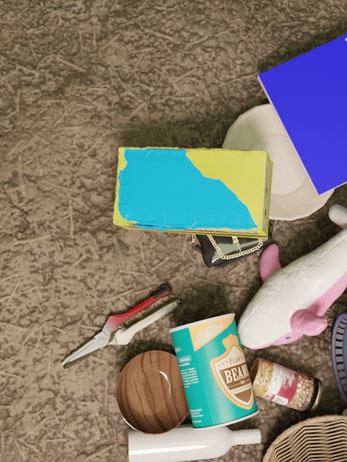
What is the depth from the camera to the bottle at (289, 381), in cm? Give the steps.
Edge pixels: (249, 372), (320, 399)
Physical span across the line of sight: about 11.7 cm
Span in the image = sqrt((320 - 249)^2 + (399 - 372)^2) = 76 px
Focal length: about 590 px
Depth = focal length * physical span / span in the image = 590 * 11.7 / 76 = 90.8 cm
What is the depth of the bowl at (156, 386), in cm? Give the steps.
Edge pixels: (152, 350), (152, 434)
Physical span across the line of sight: about 12.5 cm
Span in the image = 434 - 350 = 84 px
Depth = focal length * physical span / span in the image = 590 * 12.5 / 84 = 87.8 cm
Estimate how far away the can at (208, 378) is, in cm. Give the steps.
Edge pixels: (200, 320), (226, 426)
Physical span across the line of sight: about 15.8 cm
Span in the image = sqrt((226 - 200)^2 + (426 - 320)^2) = 109 px
Depth = focal length * physical span / span in the image = 590 * 15.8 / 109 = 85.5 cm
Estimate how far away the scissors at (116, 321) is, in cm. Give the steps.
Edge pixels: (62, 366), (171, 287)
Physical span across the line of sight: about 20.3 cm
Span in the image = sqrt((171 - 62)^2 + (366 - 287)^2) = 135 px
Depth = focal length * physical span / span in the image = 590 * 20.3 / 135 = 88.7 cm
